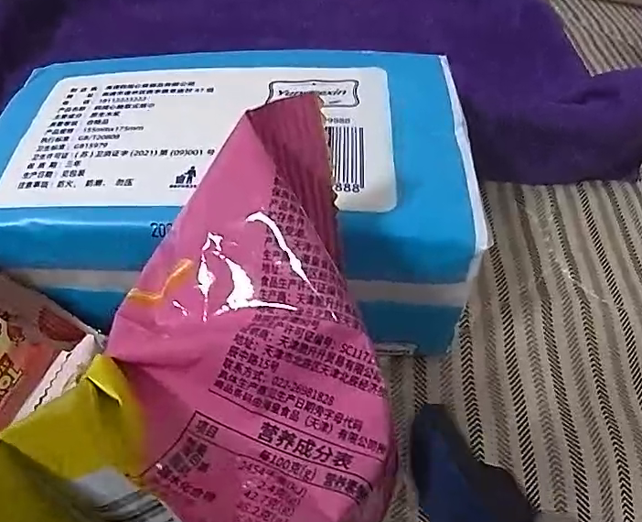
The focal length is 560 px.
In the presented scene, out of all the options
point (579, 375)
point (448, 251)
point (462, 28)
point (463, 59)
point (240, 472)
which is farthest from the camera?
point (462, 28)

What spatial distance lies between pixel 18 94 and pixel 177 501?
0.544ft

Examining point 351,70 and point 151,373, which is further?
point 351,70

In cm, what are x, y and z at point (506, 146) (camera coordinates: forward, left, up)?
(21.5, -7.5, 4.5)

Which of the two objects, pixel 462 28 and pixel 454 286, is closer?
pixel 454 286

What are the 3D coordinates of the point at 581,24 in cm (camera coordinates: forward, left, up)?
(34.1, -18.7, 16.3)

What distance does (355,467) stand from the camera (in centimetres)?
8.6

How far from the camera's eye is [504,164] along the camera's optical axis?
221 millimetres

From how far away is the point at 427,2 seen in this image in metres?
0.33

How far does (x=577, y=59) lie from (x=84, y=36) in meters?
0.29

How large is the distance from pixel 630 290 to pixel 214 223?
169 millimetres

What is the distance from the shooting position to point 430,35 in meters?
0.30

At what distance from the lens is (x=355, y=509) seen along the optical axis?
3.28 inches

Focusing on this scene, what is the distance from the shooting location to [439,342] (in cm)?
16.8

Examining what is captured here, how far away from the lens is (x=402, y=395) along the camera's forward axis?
0.17 m

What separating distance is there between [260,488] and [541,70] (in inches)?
9.42

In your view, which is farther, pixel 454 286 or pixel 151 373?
pixel 454 286

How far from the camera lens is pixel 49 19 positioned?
32.4 cm

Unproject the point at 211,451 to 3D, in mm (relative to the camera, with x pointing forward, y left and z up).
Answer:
(82, 16, -29)

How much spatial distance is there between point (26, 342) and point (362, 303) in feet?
0.31

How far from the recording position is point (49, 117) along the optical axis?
0.538ft

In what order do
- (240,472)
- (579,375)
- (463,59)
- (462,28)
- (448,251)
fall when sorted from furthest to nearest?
1. (462,28)
2. (463,59)
3. (579,375)
4. (448,251)
5. (240,472)
